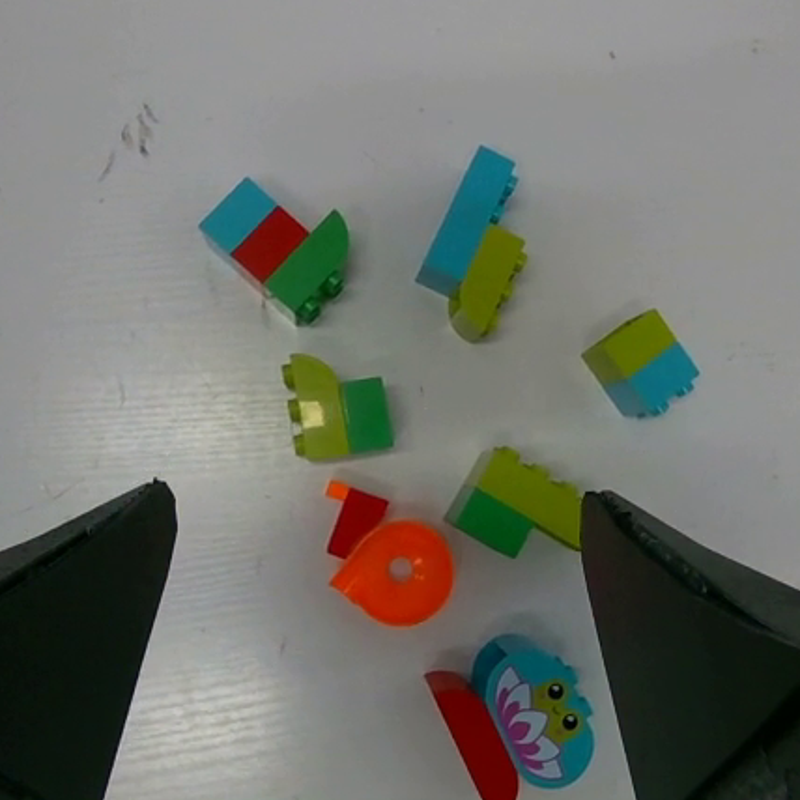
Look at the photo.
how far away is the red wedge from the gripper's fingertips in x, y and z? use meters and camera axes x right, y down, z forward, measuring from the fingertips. (0.035, 0.127, 0.168)
